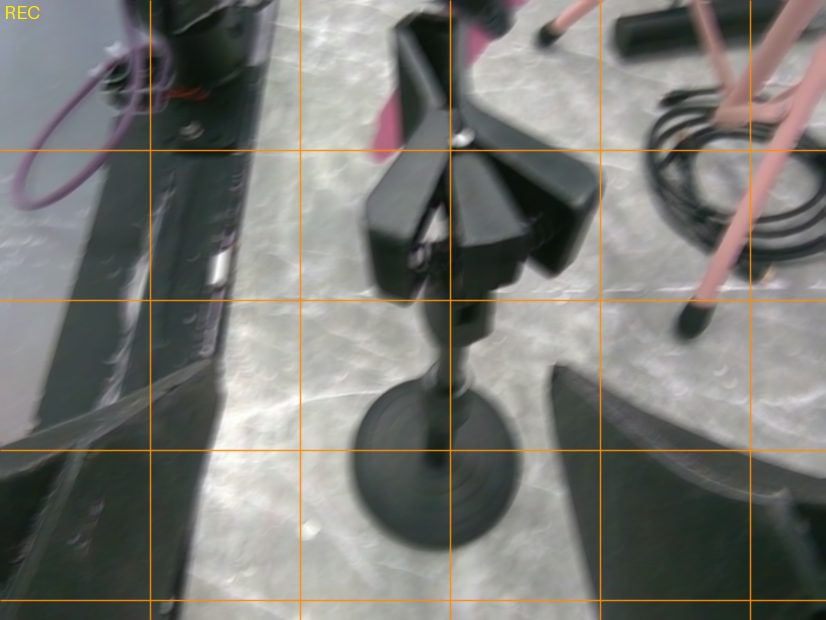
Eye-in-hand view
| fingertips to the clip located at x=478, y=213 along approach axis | 0.6 centimetres. |
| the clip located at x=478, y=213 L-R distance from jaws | 2.1 centimetres right. |
